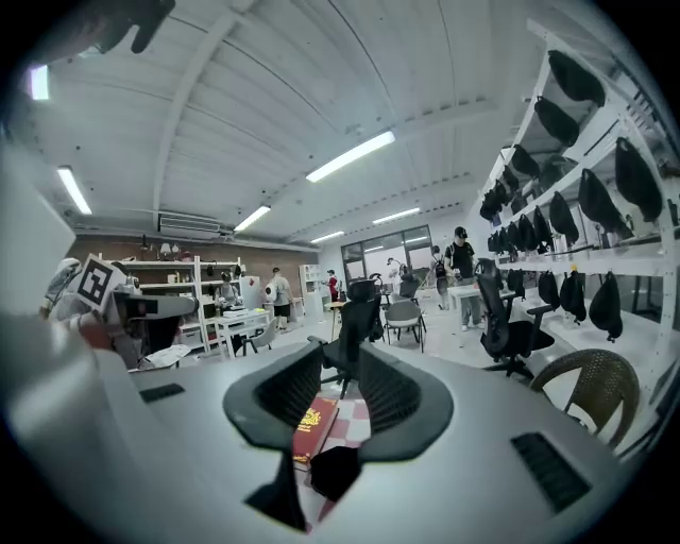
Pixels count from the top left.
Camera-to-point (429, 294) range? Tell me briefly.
From the viewpoint of this photo, point (429, 294) is 4.64 m away.
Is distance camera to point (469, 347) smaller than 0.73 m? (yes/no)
no
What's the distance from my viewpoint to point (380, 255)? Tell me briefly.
The camera is separated from point (380, 255) by 4.73 m.
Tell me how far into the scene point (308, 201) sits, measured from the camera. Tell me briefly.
The depth of point (308, 201) is 3.30 m.
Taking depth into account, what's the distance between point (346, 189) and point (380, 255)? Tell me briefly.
The estimated distance from point (380, 255) to point (346, 189) is 2.36 m.
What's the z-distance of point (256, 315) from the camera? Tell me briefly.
Along the camera's viewing axis, point (256, 315) is 2.32 m out.
